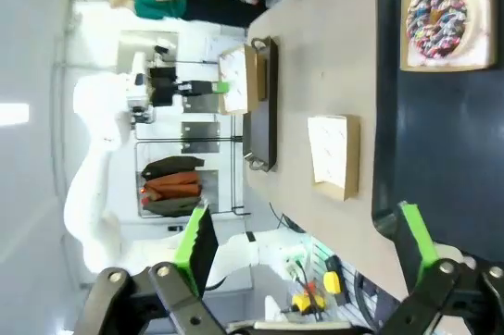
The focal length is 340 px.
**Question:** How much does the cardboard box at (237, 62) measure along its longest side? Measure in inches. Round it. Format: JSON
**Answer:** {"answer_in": 6}

